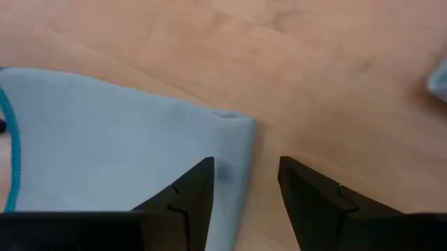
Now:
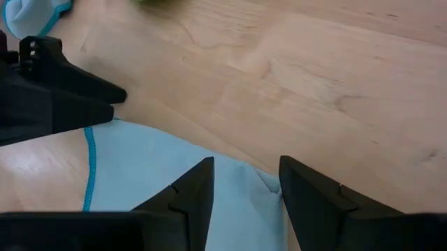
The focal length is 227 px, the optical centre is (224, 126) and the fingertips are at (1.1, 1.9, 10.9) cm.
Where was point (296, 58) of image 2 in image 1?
out of view
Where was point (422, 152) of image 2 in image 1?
[358, 64]
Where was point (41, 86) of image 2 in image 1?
out of view
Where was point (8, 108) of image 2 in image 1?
out of view
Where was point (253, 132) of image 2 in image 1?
[190, 66]
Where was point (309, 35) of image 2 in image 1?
out of view
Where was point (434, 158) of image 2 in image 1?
[369, 68]
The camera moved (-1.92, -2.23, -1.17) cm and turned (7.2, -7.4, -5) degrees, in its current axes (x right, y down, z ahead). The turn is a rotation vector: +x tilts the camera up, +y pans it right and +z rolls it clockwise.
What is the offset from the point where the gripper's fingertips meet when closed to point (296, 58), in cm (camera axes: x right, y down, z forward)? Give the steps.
Match in image 1: out of view, so can't triangulate
Estimated depth ≈ 14.2 cm
Right of the camera = (x - centre x) × depth / focal length = (296 - 224) × 14.2 / 227 = 4.5 cm
Down from the camera = (y - centre y) × depth / focal length = (58 - 126) × 14.2 / 227 = -4.3 cm
From the fingertips = (right, down, depth) - fingertips = (4.5, -4.3, 14.2) - (1.1, 1.9, 10.9) = (3.4, -6.2, 3.3) cm
Between the fingers? no
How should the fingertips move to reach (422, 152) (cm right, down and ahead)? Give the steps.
Match in image 1: (358, 64)
Lens distortion: small
Without the rotation = (358, 64) rotated by (-7.2, 7.4, 5) degrees = (401, 103)
Shift in y = 103 - 152 = -49 px
Pixels from centre = 103 - 126 = -23 px
Depth = (focal length × move down - pixels from centre × move ahead) / shift = (227 × (-2.23) - (-23) × (-1.17)) / (-49) = (-506.21 - 26.91) / (-49) = -533.12 / (-49) = 10.9 cm
Right of the camera ≈ 9.7 cm
Down from the camera ≈ 1.3 cm
From the fingertips = (right, down, depth) - fingertips = (9.7, 1.3, 10.9) - (1.1, 1.9, 10.9) = (8.6, -0.6, 0.0) cm
Between the fingers? no
